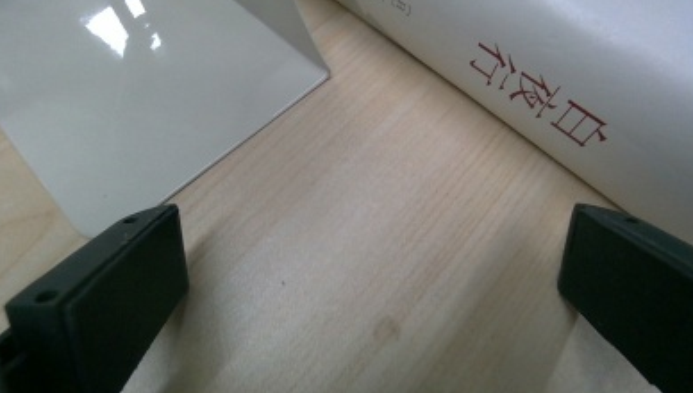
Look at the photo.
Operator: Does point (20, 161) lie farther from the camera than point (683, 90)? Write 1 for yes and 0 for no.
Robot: 1
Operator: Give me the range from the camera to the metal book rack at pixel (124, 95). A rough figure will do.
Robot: I'd say 12 centimetres.
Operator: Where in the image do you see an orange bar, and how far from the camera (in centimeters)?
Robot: I don't see an orange bar.
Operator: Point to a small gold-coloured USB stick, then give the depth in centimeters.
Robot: I can't tell, because I don't see any small gold-coloured USB stick.
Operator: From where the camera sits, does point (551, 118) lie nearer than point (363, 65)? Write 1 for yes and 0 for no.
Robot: 1
